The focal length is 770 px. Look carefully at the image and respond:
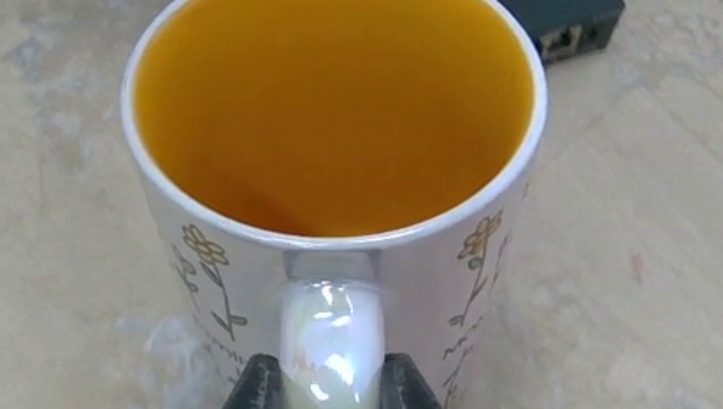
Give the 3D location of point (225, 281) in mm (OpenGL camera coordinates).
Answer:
(-27, -15, -150)

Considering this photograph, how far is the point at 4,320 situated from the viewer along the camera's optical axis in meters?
0.253

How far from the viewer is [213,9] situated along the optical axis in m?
0.184

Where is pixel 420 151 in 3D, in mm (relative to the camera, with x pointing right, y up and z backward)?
(16, 14, -219)

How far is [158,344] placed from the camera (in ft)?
0.828

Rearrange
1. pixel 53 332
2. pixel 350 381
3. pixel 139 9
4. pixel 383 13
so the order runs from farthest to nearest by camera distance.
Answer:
1. pixel 139 9
2. pixel 53 332
3. pixel 383 13
4. pixel 350 381

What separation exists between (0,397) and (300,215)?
114 mm

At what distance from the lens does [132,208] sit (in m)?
0.282

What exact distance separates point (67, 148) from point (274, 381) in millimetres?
203

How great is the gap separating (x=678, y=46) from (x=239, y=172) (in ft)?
0.750

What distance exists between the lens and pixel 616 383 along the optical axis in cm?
25.6

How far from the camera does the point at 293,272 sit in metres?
0.140

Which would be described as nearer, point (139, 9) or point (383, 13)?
point (383, 13)

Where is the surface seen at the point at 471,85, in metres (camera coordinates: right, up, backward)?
(0.026, 0.028, -0.190)

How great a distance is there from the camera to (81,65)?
1.047 feet

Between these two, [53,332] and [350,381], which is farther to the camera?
[53,332]

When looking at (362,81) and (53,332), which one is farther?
(53,332)

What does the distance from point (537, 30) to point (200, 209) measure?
0.213 meters

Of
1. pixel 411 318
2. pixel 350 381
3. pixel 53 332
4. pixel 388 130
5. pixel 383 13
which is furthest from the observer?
pixel 53 332

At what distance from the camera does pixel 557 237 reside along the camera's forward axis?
11.34 inches

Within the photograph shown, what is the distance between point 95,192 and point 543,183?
17.1cm

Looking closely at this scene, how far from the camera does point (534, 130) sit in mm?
153
